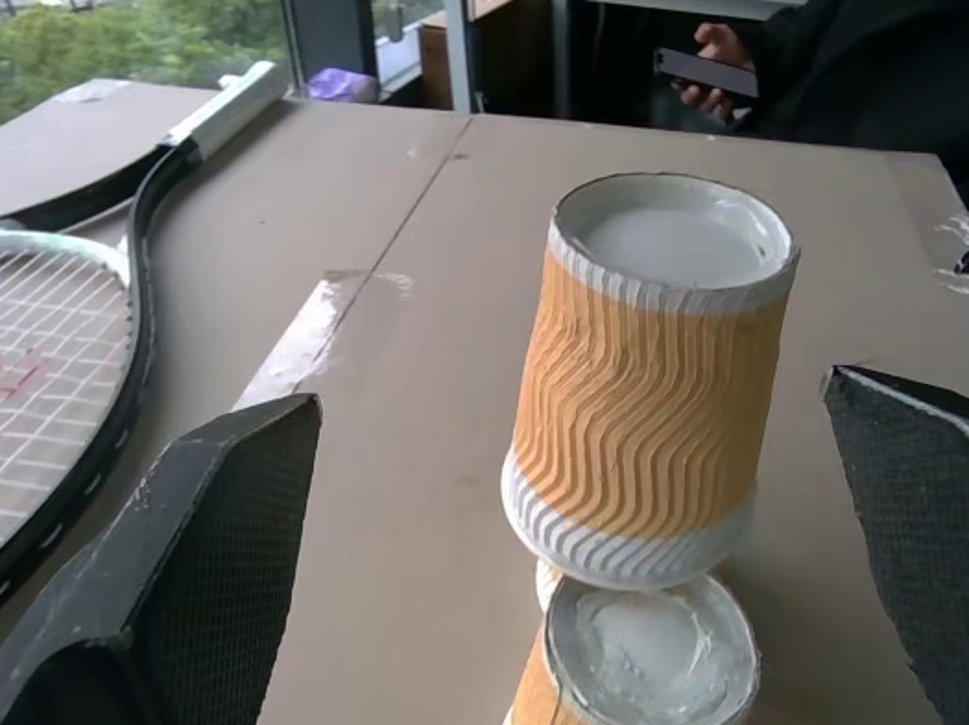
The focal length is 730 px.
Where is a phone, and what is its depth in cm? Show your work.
Position in the image: (700, 72)
Edge pixels: (656, 60), (758, 86)
Apparent size = sqrt((758 - 656)**2 + (86 - 60)**2) = 105 px
Physical size ~ 13.0 cm
Depth = focal length * physical size / apparent size = 730 * 13.0 / 105 = 90.4 cm
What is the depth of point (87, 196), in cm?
45.4
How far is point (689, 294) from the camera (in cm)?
13.8
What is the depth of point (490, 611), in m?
0.261
